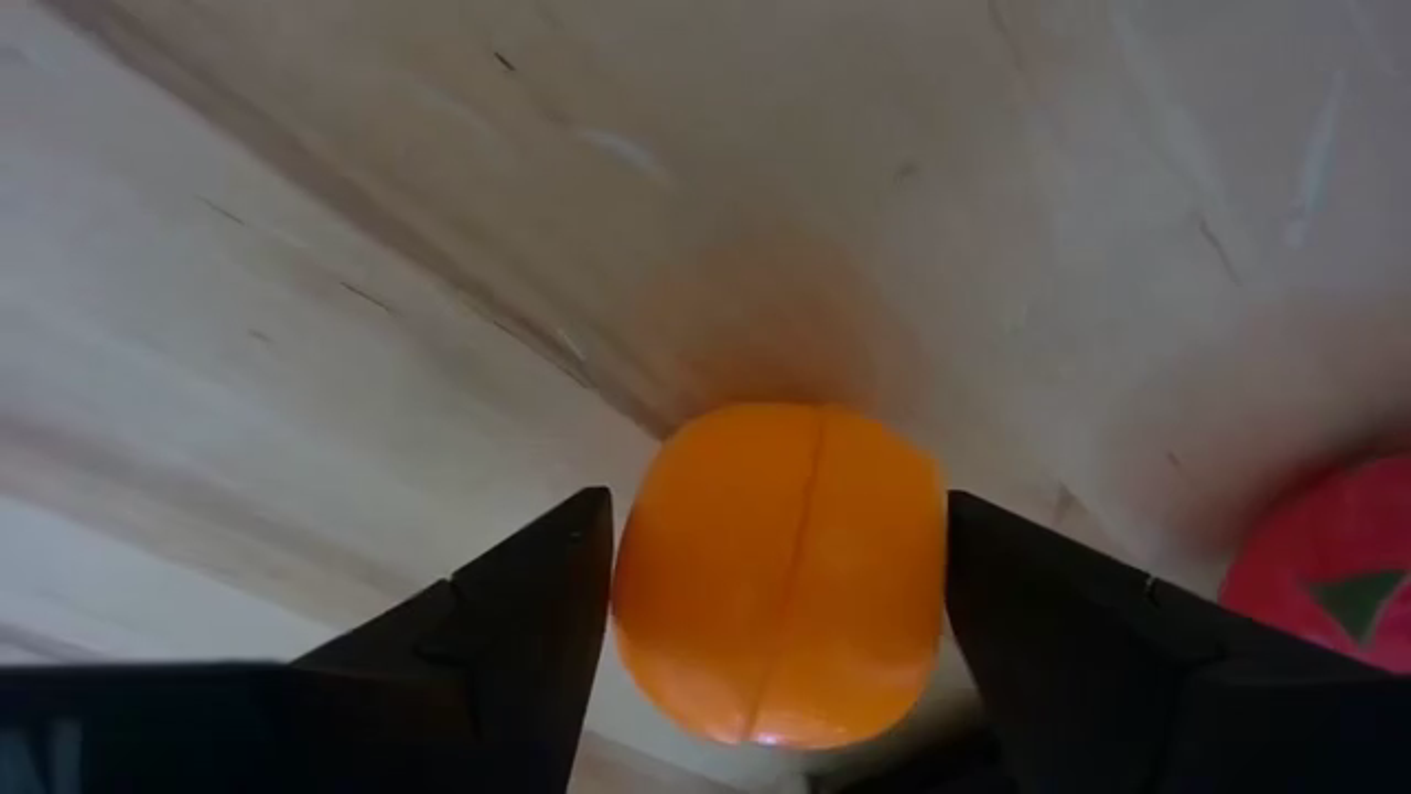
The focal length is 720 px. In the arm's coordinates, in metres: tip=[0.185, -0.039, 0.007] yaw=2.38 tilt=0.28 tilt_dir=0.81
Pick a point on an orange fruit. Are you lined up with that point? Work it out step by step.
Orange fruit: at (781, 559)
Spot straight below the gripper: (777, 528)
Offset right in the image ≈ -0.001 m
Offset up in the image ≈ 0.008 m, after correcting for the viewing angle (in raw pixels, the point is below the landing spot)
Image right, in the arm's axes = (cos(yaw), sin(yaw)) = (cos(2.38), sin(2.38)) = (-0.724, 0.690)
Image up, in the arm's axes = (-sin(yaw), cos(yaw)) = (-0.690, -0.724)
Move = offset right · image right + offset up · image up = -0.001 · (-0.724, 0.690) + 0.008 · (-0.690, -0.724) = (-0.005, -0.006) m
Target = tip + move = (0.185, -0.039) + (-0.005, -0.006) = (0.180, -0.045) m
Distance to move = √((-0.005)² + (-0.006)²) = 0.008 m
Lined up (within 0.02 m)? 0.008 < 0.02, so yes
